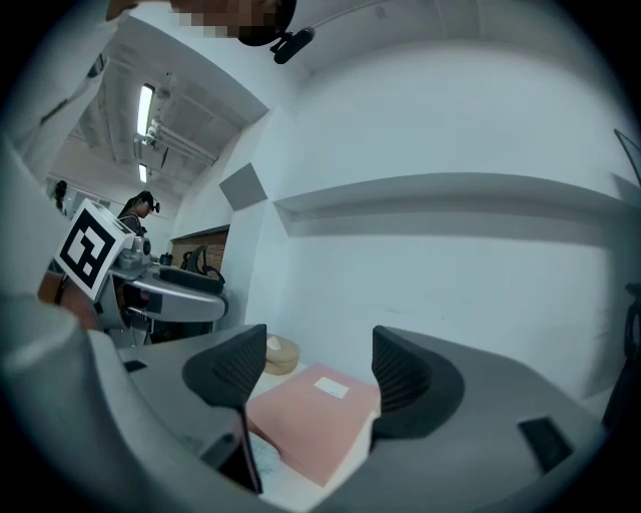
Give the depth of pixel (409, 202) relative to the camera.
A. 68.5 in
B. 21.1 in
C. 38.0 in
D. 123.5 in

B

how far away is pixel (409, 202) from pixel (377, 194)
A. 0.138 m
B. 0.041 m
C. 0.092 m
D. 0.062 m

A

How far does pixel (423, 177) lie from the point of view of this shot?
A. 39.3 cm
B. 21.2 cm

A

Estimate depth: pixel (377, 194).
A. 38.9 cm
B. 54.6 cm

B

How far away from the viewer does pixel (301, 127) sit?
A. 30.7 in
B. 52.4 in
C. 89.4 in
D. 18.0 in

A

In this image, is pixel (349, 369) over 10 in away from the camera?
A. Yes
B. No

A

